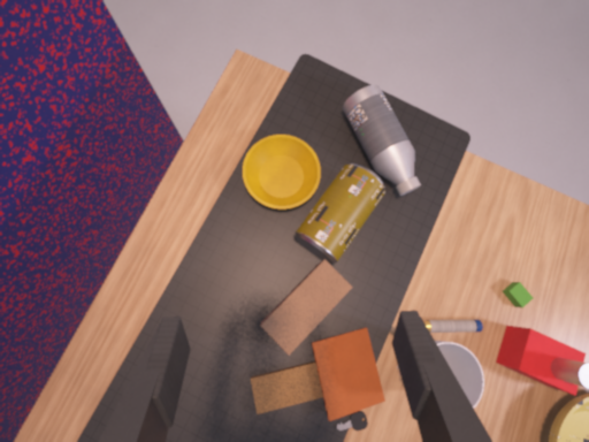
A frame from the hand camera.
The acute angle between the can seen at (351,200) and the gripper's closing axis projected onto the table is 53°.
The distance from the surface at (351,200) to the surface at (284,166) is 12 centimetres.
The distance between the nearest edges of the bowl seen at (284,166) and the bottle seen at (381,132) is 7 centimetres.
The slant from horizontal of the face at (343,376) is 13°.
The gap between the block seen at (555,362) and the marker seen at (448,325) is 4 centimetres.
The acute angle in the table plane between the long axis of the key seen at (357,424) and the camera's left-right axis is 14°.
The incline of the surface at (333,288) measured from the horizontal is 0°.
